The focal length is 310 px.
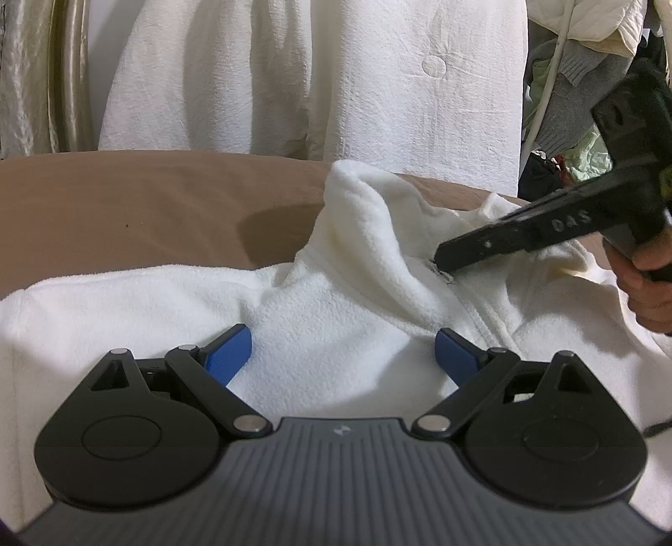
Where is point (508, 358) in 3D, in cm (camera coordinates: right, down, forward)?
(5.7, 2.8, 9.3)

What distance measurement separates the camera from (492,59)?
0.397m

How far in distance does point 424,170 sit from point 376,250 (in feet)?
1.021

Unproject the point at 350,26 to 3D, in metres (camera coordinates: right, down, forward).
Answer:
(0.011, -0.289, 0.279)

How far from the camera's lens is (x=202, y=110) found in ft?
1.133

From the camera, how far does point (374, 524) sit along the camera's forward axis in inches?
1.59

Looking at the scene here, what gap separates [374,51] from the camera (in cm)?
31.0

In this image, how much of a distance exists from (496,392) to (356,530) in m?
0.055

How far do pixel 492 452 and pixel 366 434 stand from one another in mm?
27

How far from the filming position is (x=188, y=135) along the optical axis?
1.194ft

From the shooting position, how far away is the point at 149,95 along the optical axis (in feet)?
1.090

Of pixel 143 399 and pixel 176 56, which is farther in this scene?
pixel 176 56

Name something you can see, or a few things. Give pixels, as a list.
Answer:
- white fleece zip-up garment (336, 318)

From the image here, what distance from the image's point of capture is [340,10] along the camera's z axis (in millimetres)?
265

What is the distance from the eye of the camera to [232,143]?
0.374m

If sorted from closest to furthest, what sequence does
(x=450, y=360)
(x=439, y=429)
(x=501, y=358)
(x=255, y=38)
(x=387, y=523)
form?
(x=387, y=523) → (x=439, y=429) → (x=501, y=358) → (x=450, y=360) → (x=255, y=38)

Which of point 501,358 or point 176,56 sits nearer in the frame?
point 501,358

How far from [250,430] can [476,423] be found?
5.0 centimetres
